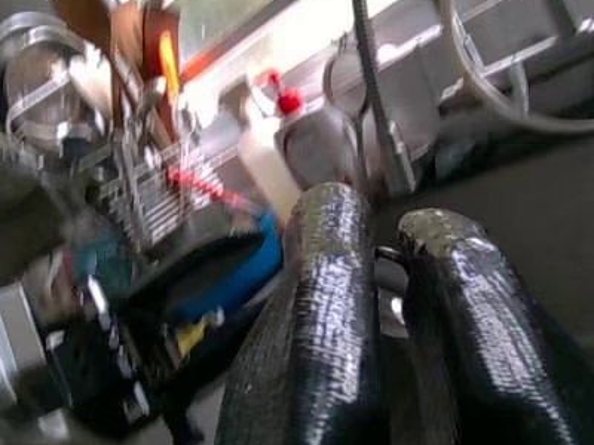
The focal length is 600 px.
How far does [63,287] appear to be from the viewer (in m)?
0.716

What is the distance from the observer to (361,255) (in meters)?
0.076

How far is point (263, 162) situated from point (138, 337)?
1.376 ft

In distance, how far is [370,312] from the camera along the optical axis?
6.8cm

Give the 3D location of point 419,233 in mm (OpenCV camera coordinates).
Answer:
(18, 2, 85)

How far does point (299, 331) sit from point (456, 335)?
0.057 feet

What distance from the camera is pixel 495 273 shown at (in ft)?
0.230

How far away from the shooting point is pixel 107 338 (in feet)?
0.881

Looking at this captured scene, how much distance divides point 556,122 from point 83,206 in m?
0.514

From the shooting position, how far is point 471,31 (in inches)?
22.12

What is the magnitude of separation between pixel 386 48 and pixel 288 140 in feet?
0.472

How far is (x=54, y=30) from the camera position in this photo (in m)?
0.717

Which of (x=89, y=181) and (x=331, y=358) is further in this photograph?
(x=89, y=181)

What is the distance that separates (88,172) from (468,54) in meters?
0.429

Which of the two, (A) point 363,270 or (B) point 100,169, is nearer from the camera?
(A) point 363,270

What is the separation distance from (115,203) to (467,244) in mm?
638

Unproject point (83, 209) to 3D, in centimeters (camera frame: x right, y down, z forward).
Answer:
(-24.1, -1.4, 70.5)

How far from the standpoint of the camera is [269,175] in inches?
26.89

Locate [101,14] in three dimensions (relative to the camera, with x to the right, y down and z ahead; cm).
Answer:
(-21.7, -23.4, 69.3)

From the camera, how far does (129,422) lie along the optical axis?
0.923ft
